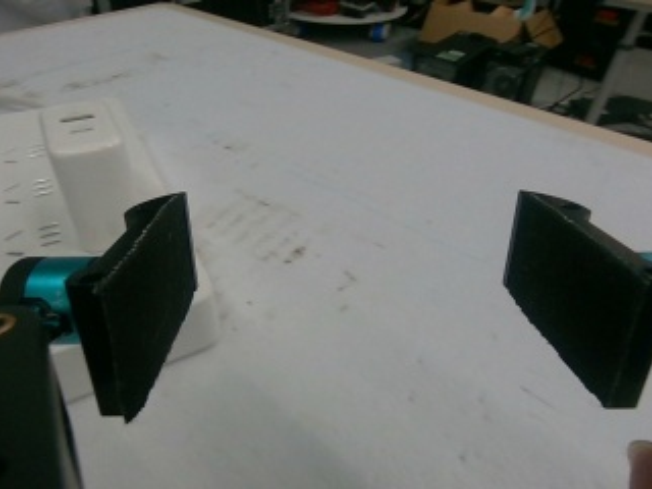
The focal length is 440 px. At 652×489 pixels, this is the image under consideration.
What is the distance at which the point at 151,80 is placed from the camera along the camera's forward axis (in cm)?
41.0

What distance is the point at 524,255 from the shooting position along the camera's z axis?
0.102 meters

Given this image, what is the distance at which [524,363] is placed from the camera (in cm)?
19.5

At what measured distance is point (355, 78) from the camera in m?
0.437

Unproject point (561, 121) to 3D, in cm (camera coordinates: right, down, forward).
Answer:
(20.4, -10.7, 38.7)

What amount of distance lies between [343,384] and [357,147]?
0.198 metres

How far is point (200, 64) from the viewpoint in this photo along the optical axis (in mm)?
449

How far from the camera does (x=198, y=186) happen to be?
282 millimetres

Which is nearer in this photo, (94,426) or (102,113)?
(94,426)

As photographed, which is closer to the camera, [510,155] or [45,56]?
[510,155]

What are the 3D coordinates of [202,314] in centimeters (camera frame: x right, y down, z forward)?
(-5.0, 2.8, 17.8)

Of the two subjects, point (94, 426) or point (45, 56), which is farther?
point (45, 56)

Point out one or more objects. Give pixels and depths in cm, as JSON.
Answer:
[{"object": "strip", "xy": [7, 204], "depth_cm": 21.2}]

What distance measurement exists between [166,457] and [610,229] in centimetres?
27.2

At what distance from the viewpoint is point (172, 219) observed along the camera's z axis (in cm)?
9.7

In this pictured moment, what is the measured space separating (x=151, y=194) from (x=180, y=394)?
4.05 inches

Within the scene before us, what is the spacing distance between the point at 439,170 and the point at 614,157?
0.144 meters

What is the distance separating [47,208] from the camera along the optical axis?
0.211 metres
